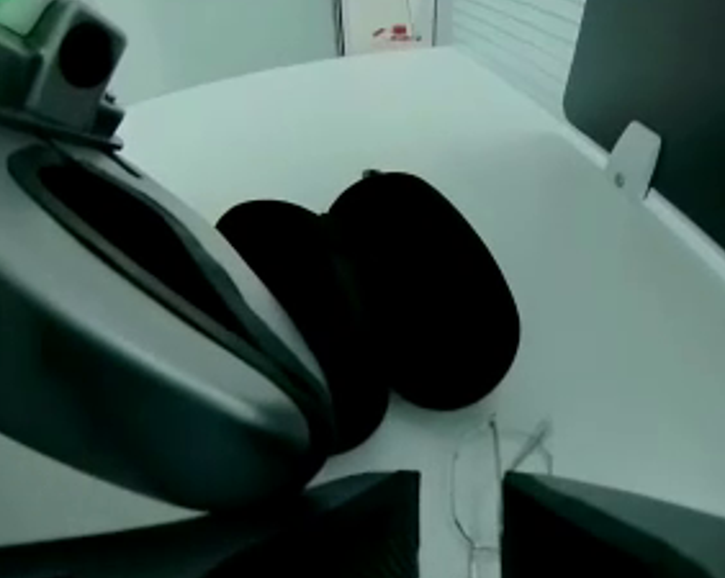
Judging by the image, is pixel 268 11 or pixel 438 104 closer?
pixel 438 104

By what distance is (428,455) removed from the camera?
171 millimetres

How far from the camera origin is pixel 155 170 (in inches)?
13.55

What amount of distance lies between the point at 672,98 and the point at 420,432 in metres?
0.273

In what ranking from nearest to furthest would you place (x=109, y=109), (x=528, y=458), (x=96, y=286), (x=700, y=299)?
(x=96, y=286) → (x=109, y=109) → (x=528, y=458) → (x=700, y=299)

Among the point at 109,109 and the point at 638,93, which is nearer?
the point at 109,109

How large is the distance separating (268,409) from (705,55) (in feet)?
0.970

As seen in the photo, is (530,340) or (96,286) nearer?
(96,286)

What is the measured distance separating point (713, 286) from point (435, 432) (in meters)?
0.213

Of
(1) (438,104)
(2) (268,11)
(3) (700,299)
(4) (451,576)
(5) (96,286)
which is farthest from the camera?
(2) (268,11)

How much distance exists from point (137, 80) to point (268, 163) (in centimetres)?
124.0

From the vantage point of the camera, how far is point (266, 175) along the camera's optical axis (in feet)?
1.042

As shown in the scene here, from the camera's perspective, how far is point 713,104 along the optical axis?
0.168 m

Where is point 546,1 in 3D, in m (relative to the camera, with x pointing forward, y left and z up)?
(0.319, -0.177, 0.306)

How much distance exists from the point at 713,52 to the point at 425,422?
0.281 m

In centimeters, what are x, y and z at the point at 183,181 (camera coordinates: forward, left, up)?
(32.6, 15.5, 9.1)

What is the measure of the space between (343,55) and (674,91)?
1319 mm

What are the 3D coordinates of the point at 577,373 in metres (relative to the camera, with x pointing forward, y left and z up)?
(0.180, -0.111, -0.046)

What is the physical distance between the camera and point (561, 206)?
0.259 meters

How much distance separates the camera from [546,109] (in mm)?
357

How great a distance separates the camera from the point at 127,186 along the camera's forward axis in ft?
0.327

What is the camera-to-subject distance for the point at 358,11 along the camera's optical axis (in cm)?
129.3

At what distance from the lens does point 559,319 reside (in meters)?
0.202
